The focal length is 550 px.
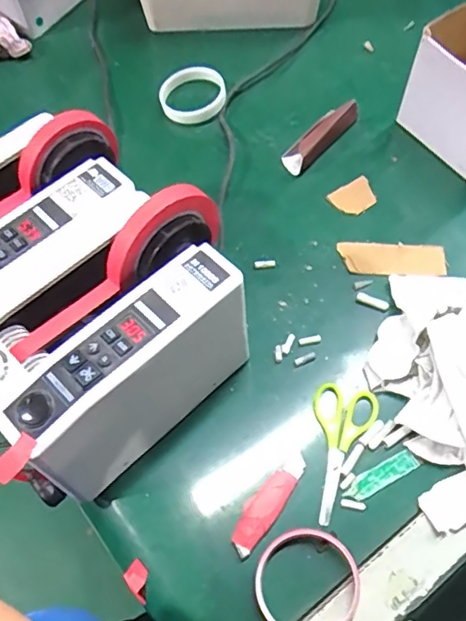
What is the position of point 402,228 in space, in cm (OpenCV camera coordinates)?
(19.2, -9.2, 62.7)

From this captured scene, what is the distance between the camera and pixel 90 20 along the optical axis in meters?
0.856

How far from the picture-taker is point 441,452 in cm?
49.3

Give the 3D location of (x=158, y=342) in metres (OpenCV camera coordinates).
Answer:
(-0.055, 0.024, 0.406)

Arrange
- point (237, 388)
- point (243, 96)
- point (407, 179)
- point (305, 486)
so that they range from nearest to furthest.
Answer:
point (305, 486)
point (237, 388)
point (407, 179)
point (243, 96)

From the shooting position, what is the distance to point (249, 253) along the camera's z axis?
623mm

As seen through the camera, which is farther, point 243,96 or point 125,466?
point 243,96

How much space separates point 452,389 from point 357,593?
19.3cm

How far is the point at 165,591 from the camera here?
1.478 feet

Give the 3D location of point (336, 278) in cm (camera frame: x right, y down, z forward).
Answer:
(11.2, -3.4, 60.0)

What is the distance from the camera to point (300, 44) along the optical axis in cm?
78.8

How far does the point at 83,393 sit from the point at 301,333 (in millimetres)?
253

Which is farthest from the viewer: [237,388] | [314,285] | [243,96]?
[243,96]

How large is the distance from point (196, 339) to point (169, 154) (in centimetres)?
35.3

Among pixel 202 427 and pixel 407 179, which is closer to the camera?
pixel 202 427

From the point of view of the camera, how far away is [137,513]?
48.5 centimetres

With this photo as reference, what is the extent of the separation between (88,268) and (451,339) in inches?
12.69

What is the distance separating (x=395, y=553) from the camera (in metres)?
0.449

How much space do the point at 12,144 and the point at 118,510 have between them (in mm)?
342

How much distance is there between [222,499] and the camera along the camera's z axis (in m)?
0.485

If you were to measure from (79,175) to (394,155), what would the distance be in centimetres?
39.1

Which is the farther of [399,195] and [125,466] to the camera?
[399,195]

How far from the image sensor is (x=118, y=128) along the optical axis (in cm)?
69.6
